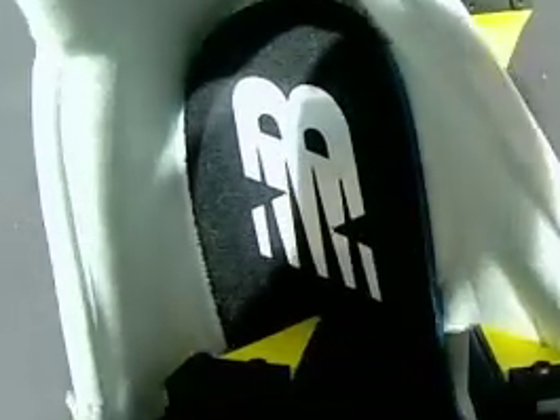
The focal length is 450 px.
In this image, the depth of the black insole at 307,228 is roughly 12 centimeters.
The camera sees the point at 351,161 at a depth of 11 centimeters.
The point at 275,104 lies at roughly 11 centimeters from the camera.
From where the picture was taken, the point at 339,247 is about 11 centimeters away.
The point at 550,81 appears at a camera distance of 13 centimeters.
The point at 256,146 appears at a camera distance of 11 centimeters.
